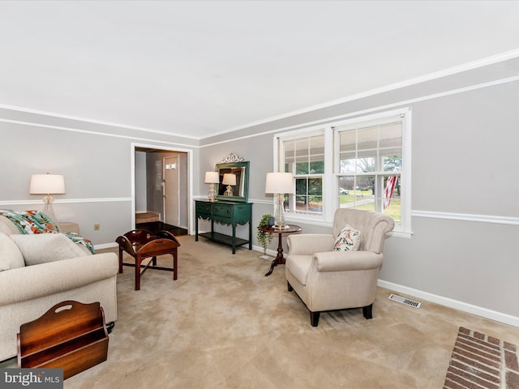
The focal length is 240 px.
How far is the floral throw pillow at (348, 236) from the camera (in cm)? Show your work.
Edge pixels: (335, 240), (360, 239)
Real span: about 25.0 cm
Apparent span = sqrt((360 - 335)^2 + (240 - 239)^2) = 25 px
Depth = focal length * real span / apparent span = 240 * 25.0 / 25 = 240.0 cm
